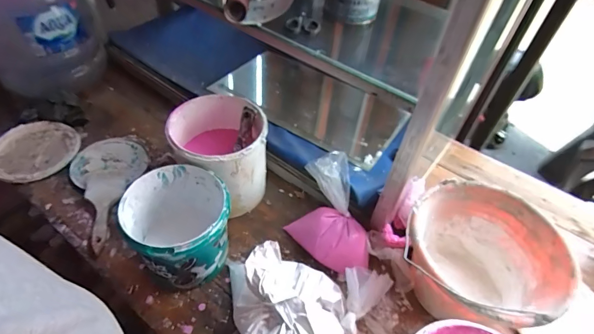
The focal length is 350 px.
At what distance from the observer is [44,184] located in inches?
30.12

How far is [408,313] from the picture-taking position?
0.63 meters

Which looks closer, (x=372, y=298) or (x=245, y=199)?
(x=372, y=298)

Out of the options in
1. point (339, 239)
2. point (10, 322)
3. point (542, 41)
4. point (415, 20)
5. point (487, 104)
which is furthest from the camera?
point (487, 104)

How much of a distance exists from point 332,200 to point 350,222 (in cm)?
5.7

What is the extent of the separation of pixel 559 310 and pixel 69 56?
1167mm

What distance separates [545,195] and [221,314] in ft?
2.64

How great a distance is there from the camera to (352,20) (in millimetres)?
673

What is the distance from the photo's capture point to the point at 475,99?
1216 mm

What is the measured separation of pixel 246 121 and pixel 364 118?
519 millimetres

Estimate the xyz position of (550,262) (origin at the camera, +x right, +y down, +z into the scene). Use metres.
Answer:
(0.404, 0.153, 0.561)

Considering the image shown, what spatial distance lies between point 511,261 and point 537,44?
0.59m

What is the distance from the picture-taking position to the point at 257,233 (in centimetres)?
72.0

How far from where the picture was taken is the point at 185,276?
1.944ft

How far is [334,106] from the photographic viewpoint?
1145mm

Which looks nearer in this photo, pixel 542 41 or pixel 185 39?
pixel 542 41

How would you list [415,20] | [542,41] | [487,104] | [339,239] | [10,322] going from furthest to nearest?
[487,104], [542,41], [415,20], [339,239], [10,322]

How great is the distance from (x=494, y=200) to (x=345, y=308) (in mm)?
327

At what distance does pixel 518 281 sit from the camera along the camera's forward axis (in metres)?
0.62

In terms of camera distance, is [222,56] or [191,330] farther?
[222,56]

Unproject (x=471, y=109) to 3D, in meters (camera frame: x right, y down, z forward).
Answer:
(0.631, -0.207, 1.270)

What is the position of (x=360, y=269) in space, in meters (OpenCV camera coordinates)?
(0.108, 0.173, 0.593)

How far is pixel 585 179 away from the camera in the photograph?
1.63 m
